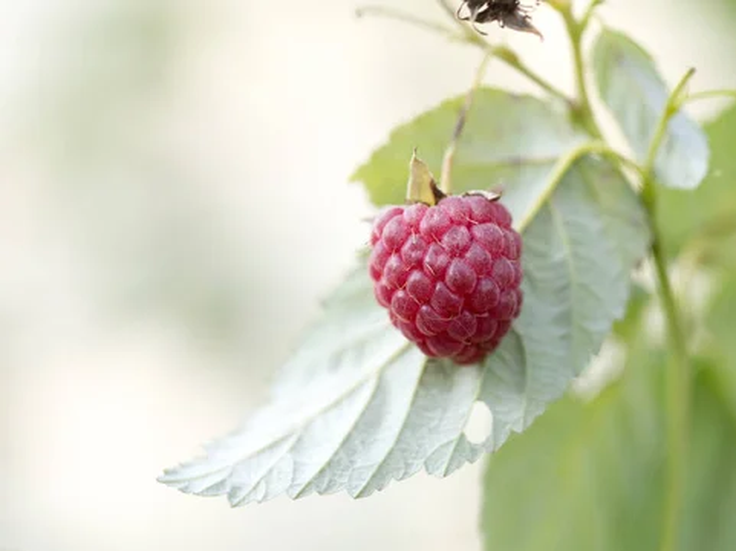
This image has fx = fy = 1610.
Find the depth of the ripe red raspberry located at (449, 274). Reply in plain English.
The ripe red raspberry located at (449, 274) has a depth from the camera of 18.9 cm.
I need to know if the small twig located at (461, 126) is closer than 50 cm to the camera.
yes
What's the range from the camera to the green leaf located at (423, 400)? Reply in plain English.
In this image, the depth of the green leaf located at (423, 400) is roughly 20.1 cm.
